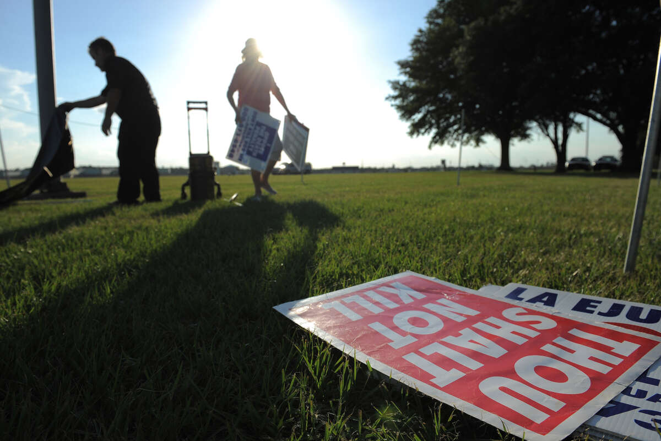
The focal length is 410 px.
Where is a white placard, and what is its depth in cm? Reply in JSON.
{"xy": [253, 139], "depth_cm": 410.1}
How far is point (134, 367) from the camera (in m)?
1.38
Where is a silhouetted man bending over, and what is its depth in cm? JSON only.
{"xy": [132, 125], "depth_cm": 415.0}
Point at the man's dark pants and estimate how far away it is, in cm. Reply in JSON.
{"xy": [138, 162], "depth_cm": 426.9}
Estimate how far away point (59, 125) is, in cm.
375.5
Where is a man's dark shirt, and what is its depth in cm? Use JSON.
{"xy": [131, 93], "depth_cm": 407.3}
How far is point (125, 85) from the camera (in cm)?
402.1
